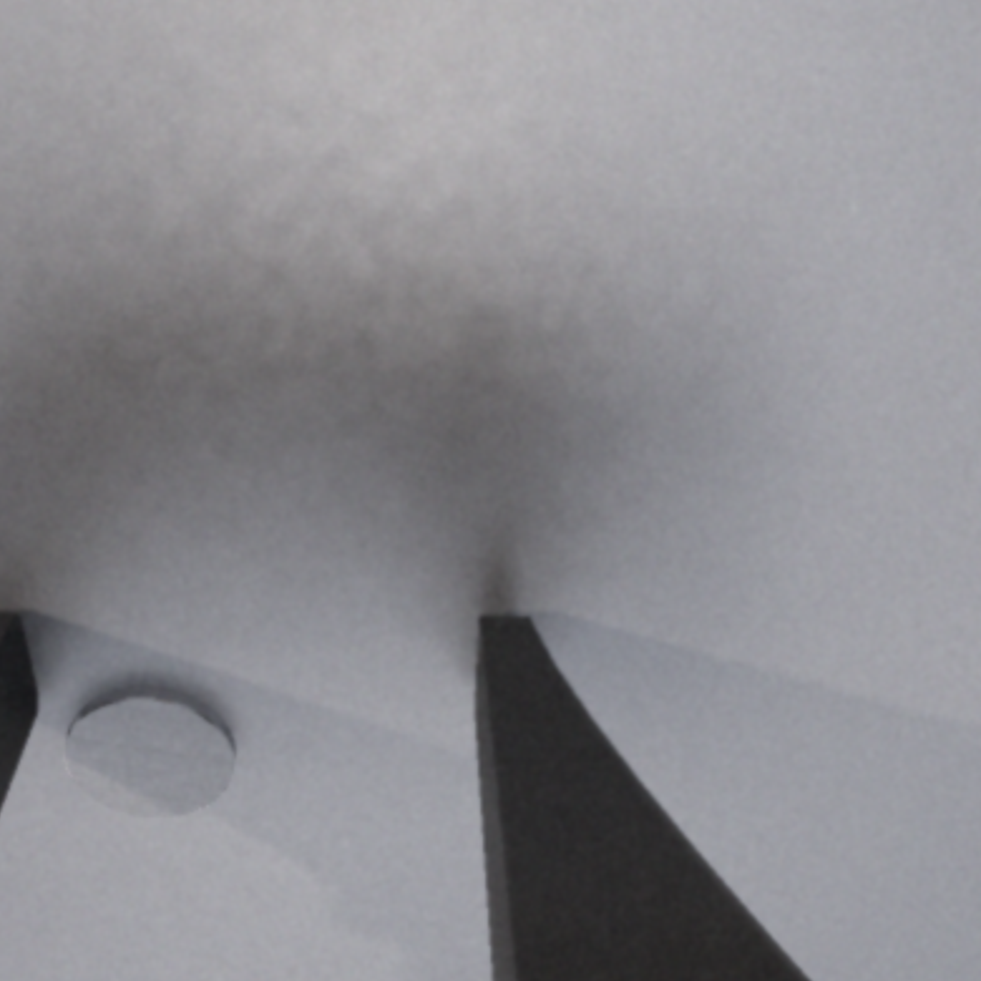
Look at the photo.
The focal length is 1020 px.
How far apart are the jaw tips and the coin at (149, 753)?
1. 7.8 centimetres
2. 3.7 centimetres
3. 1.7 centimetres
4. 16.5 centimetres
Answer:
3
